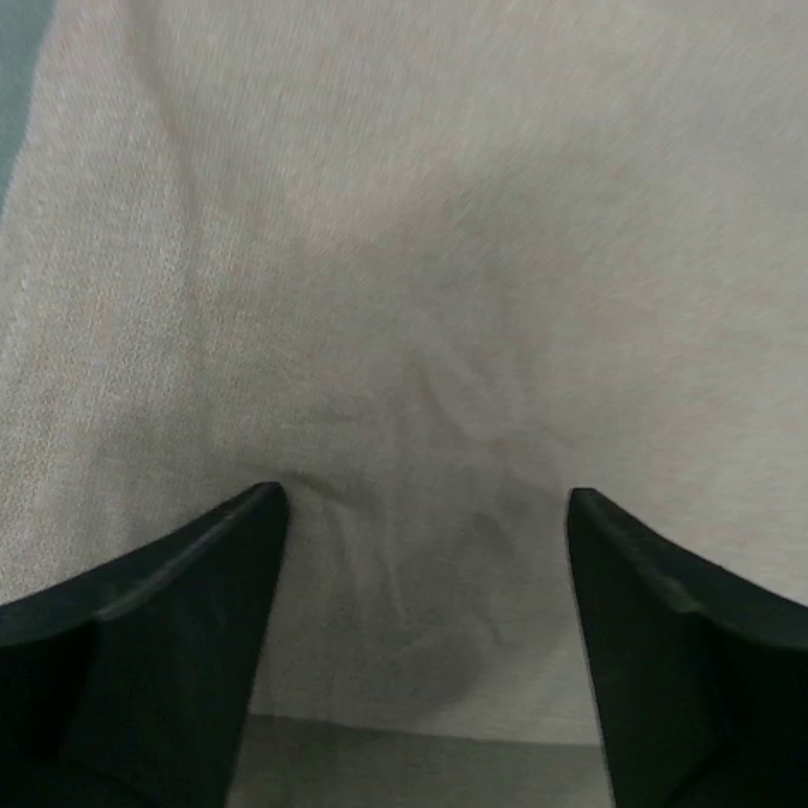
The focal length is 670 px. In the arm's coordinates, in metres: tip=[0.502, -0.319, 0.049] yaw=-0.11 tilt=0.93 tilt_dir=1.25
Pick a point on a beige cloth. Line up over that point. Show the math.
Beige cloth: pixel (435, 265)
Where the gripper would land: (415, 496)
Error right in the picture ≈ 0.004 m
Error up in the picture ≈ 0.055 m
Picture right, in the arm's axes = (cos(yaw), sin(yaw)) = (cos(-0.11), sin(-0.11)) = (0.994, -0.110)
Picture up, in the arm's axes = (-sin(yaw), cos(yaw)) = (0.110, 0.994)
Move = error right × picture right + error up × picture up = 0.004 × (0.994, -0.110) + 0.055 × (0.110, 0.994) = (0.010, 0.054) m
Goal = tip + move = (0.502, -0.319) + (0.010, 0.054) = (0.512, -0.265) m
Length of the move = √(0.010² + 0.054²) = 0.055 m
Lined up before moving (within 0.02 m)? 0.055 ≥ 0.02, so no
